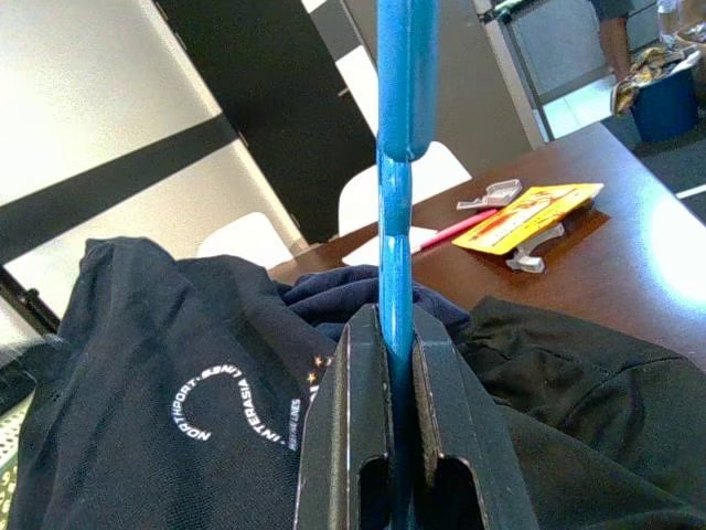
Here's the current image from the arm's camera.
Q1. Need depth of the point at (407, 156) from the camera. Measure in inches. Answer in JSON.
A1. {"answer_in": 3.4}

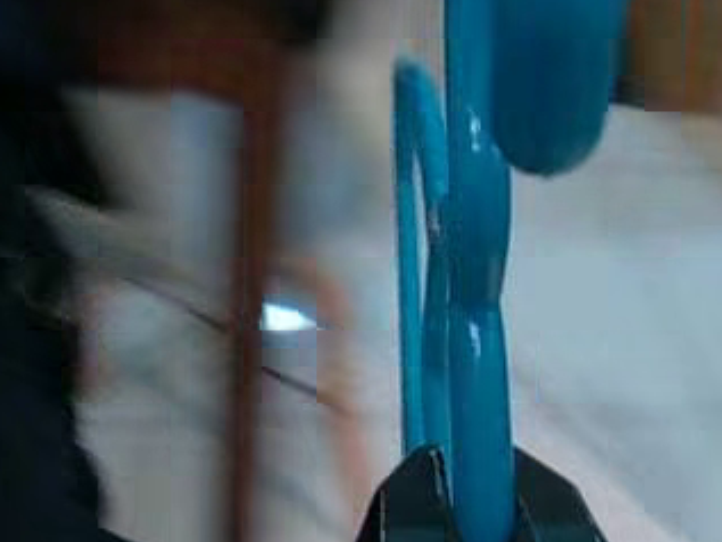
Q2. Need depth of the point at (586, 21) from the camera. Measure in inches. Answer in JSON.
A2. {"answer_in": 2.7}

